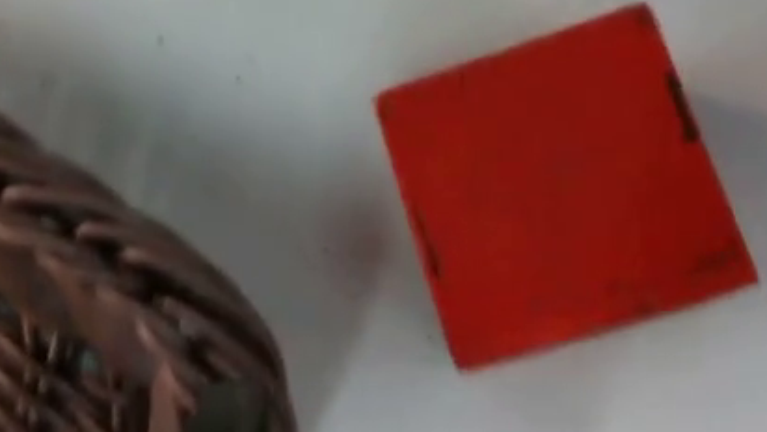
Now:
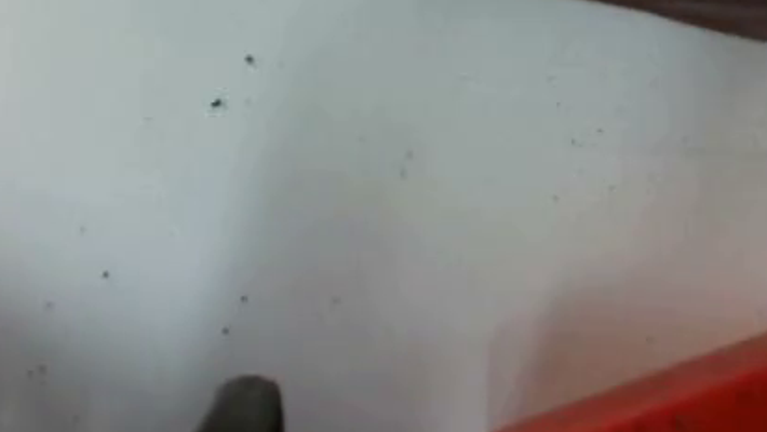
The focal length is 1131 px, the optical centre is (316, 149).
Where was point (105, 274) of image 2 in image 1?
[160, 41]
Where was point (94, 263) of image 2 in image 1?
[152, 30]
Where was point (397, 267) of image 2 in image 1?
[360, 34]
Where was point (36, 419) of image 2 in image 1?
[107, 131]
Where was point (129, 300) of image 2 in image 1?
[176, 54]
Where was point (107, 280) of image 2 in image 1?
[161, 41]
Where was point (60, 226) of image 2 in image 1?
[130, 4]
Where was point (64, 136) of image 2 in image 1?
out of view
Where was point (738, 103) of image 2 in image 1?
out of view
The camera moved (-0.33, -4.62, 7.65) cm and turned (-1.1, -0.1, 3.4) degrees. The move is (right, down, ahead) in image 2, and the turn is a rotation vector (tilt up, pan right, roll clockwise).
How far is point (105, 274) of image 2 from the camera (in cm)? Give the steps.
In image 1: (160, 41)
Lens distortion: small
With the camera's turn undone = (160, 41) rotated by (1.1, 0.1, -3.4) degrees = (155, 28)
Disparity in y = 28 - 274 = -246 px
Pixels from centre = 28 - 149 = -121 px
Depth = (focal length * move down - pixels from centre * move ahead) / disparity = (1131 * (-4.62) - (-121) * 7.65) / (-246) = (-5225.22 - (-925.65)) / (-246) = -4299.57 / (-246) = 17.5 cm
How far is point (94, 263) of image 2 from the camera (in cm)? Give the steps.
In image 1: (152, 30)
Lens distortion: small
With the camera's turn undone = (152, 30) rotated by (1.1, 0.1, -3.4) degrees = (146, 18)
Disparity in y = 18 - 263 = -245 px
Pixels from centre = 18 - 149 = -131 px
Depth = (focal length * move down - pixels from centre * move ahead) / disparity = (1131 * (-4.62) - (-131) * 7.65) / (-245) = (-5225.22 - (-1002.15)) / (-245) = -4223.07 / (-245) = 17.2 cm
